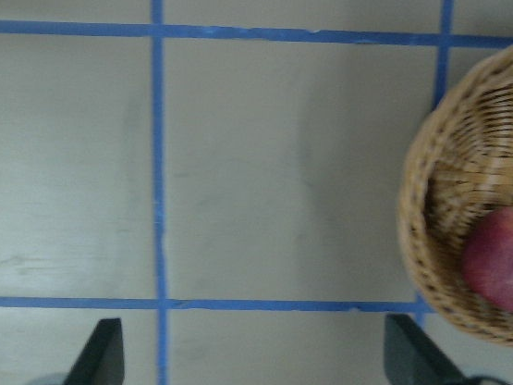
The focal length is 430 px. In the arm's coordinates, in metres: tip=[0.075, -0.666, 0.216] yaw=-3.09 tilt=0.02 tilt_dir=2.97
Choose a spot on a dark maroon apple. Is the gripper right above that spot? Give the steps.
Dark maroon apple: pixel (487, 258)
Spot straight below the gripper: (229, 208)
Error right in the image ≈ 0.192 m
Error up in the image ≈ -0.031 m
Image right, in the arm's axes = (cos(yaw), sin(yaw)) = (cos(-3.09), sin(-3.09)) = (-0.999, -0.052)
Image up, in the arm's axes = (-sin(yaw), cos(yaw)) = (0.052, -0.999)
Move = error right × image right + error up × image up = 0.192 × (-0.999, -0.052) + (-0.031) × (0.052, -0.999) = (-0.193, 0.021) m
New position = tip + move = (0.075, -0.666) + (-0.193, 0.021) = (-0.118, -0.645) m
Distance to move = √((-0.193)² + 0.021²) = 0.194 m
Lined up (within 0.02 m)? 0.194 ≥ 0.02, so no
